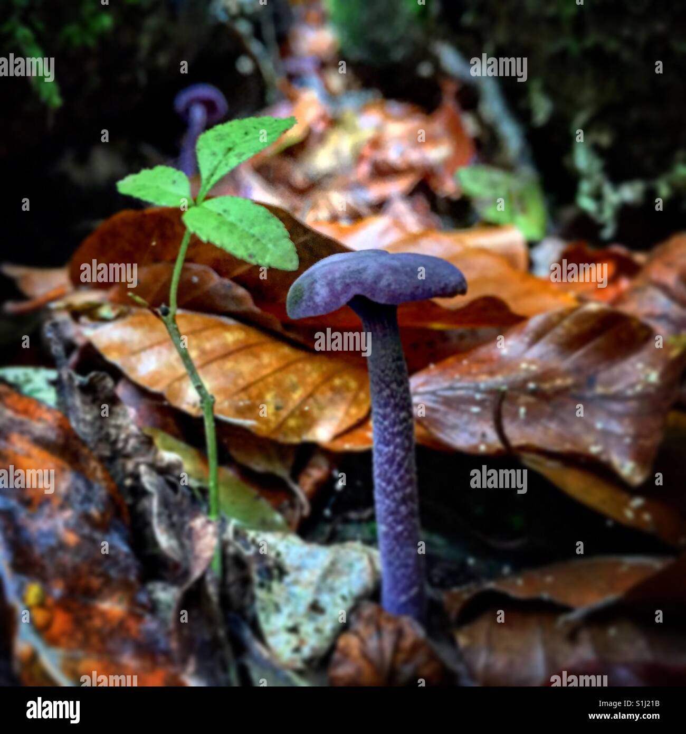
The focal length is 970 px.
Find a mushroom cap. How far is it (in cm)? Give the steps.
Position in the image: (371, 280)
Opposite edges: (289, 291), (459, 271)
Span in pixels = sqrt((459 - 289)**2 + (291 - 271)**2) = 171 px
Physical span ~ 3.2 cm
Distance = focal length * physical span / span in pixels = 970 * 3.2 / 171 = 18.2 cm
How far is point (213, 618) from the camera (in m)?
0.21
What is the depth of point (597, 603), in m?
0.23
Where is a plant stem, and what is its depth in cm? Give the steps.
Position in the image: (198, 388)
Opposite edges: (186, 229), (219, 573)
Span in pixels = sqrt((219 - 186)**2 + (573 - 229)**2) = 346 px
Physical span ~ 7.1 cm
Distance = focal length * physical span / span in pixels = 970 * 7.1 / 346 = 19.9 cm
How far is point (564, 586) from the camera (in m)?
0.23
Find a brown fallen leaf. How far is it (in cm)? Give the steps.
Position in the image: (240, 375)
Opposite edges: (88, 333), (366, 410)
Span in pixels = sqrt((366 - 88)**2 + (410 - 333)**2) = 288 px
Physical span ~ 6.4 cm
Distance = focal length * physical span / span in pixels = 970 * 6.4 / 288 = 21.6 cm
